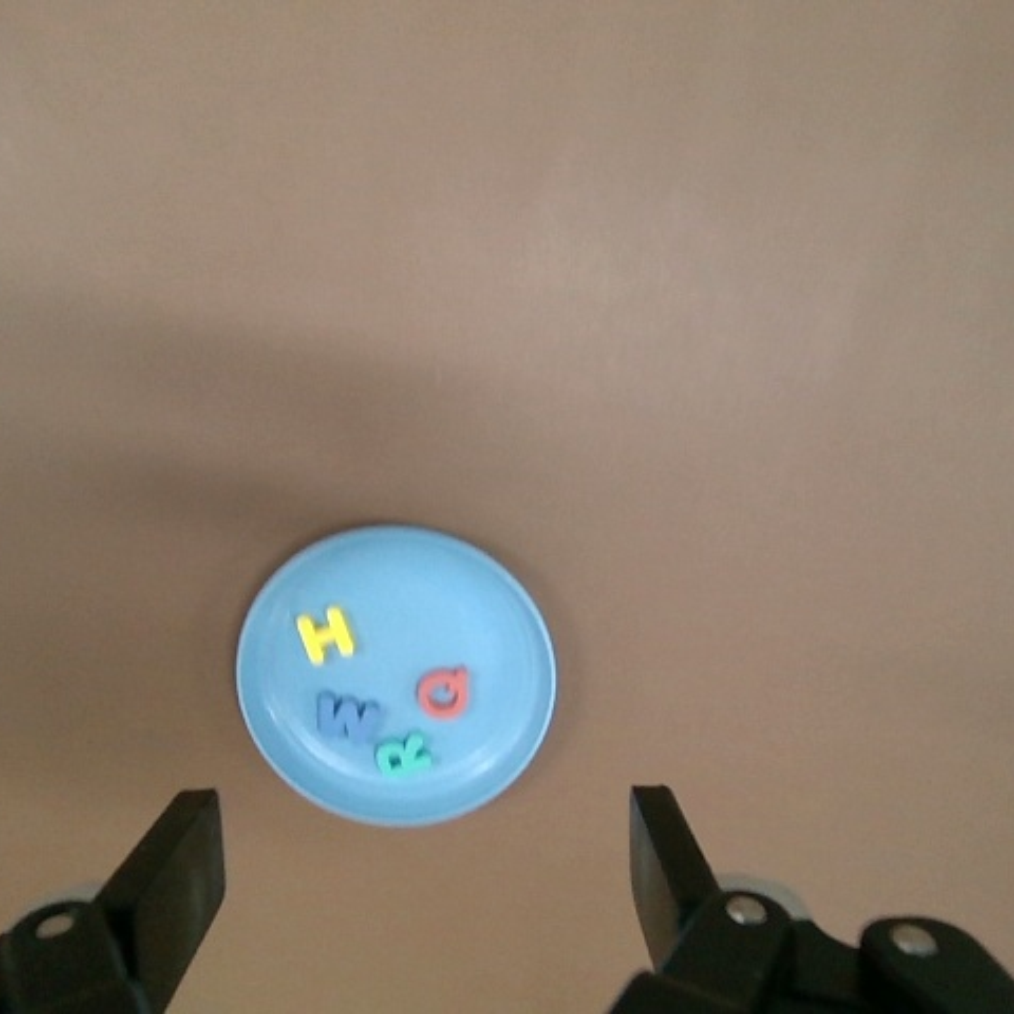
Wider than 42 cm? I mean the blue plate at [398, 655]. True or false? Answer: False
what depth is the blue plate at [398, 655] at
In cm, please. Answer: 52.0 cm
